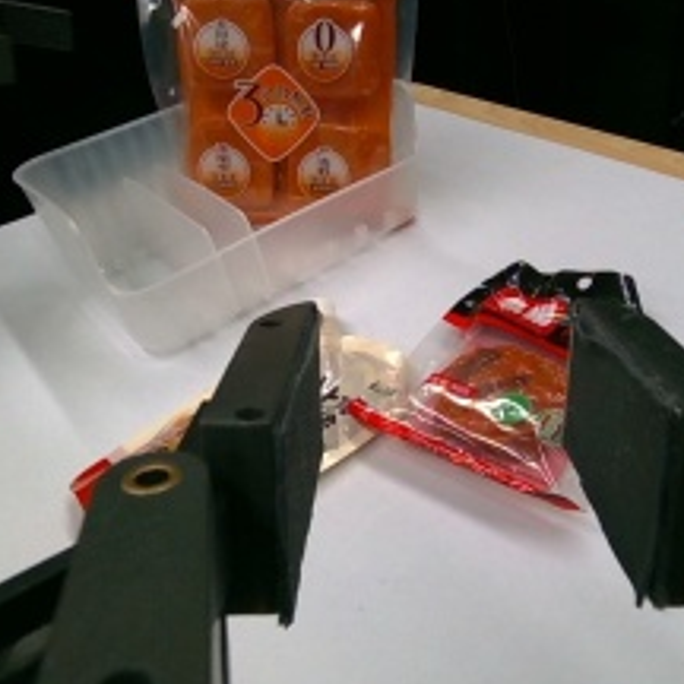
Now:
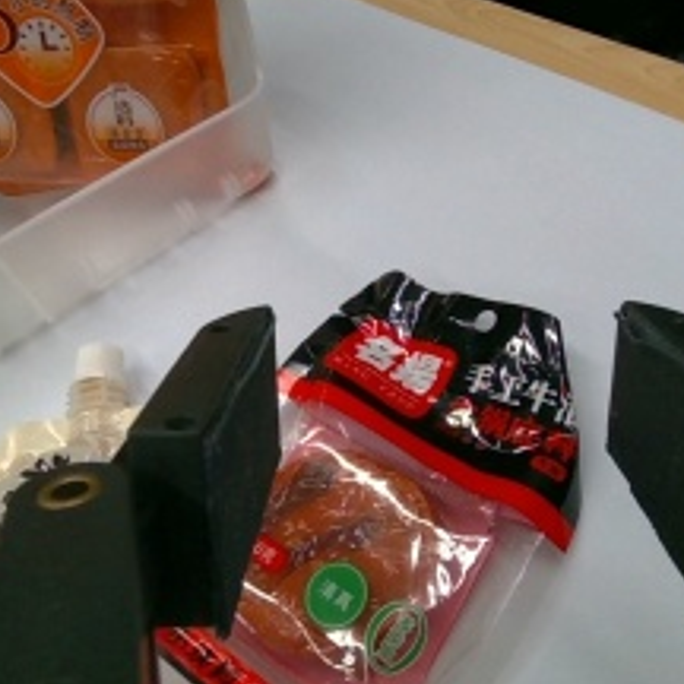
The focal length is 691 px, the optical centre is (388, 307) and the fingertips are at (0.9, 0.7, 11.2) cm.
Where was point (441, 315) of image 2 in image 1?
[552, 283]
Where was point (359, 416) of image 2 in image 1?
[509, 331]
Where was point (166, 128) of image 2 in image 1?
[351, 176]
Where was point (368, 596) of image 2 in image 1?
[532, 408]
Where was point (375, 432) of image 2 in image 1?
[521, 338]
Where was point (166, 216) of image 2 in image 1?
[347, 236]
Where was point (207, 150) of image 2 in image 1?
[377, 193]
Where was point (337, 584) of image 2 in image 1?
[513, 401]
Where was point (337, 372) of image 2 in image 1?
[489, 310]
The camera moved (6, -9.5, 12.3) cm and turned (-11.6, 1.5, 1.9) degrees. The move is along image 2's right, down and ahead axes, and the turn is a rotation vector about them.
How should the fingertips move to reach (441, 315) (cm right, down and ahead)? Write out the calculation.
Match in image 1: (552, 283)
Lens distortion: small
With the camera's turn undone = (552, 283) rotated by (11.6, -1.5, -1.9) degrees = (534, 135)
Disparity in y = 135 − 315 = -180 px
Pixels from centre = 135 − 307 = -172 px
Depth = (focal length × move down − pixels from centre × move ahead) ÷ disparity = (691 × (-9.5) − (-172) × 12.3) ÷ (-180) = (-6564.5 − (-2115.6)) ÷ (-180) = -4448.9 ÷ (-180) = 24.7 cm
Right of the camera = (x − centre x) × depth ÷ focal length = (441 − 388) × 24.7 ÷ 691 = 1.9 cm
Down from the camera = (y − centre y) × depth ÷ focal length = (315 − 307) × 24.7 ÷ 691 = 0.3 cm
Offset = (right, down, depth) − fingertips = (1.9, 0.3, 24.7) − (0.9, 0.7, 11.2) = (1.0, -0.4, 13.5) cm
Would closing now pinch that exact spot? no
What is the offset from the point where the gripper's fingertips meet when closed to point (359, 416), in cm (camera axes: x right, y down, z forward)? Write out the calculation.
Match in image 1: (509, 331)
Lens distortion: small
With the camera's turn undone = (509, 331) rotated by (11.6, -1.5, -1.9) degrees = (490, 186)
Disparity in y = 186 − 416 = -230 px
Pixels from centre = 186 − 307 = -121 px
Depth = (focal length × move down − pixels from centre × move ahead) ÷ disparity = (691 × (-9.5) − (-121) × 12.3) ÷ (-230) = (-6564.5 − (-1488.3)) ÷ (-230) = -5076.2 ÷ (-230) = 22.1 cm
Right of the camera = (x − centre x) × depth ÷ focal length = (359 − 388) × 22.1 ÷ 691 = -0.9 cm
Down from the camera = (y − centre y) × depth ÷ focal length = (416 − 307) × 22.1 ÷ 691 = 3.5 cm
Offset = (right, down, depth) − fingertips = (-0.9, 3.5, 22.1) − (0.9, 0.7, 11.2) = (-1.8, 2.8, 10.9) cm
Would closing now pinch that exact spot? no
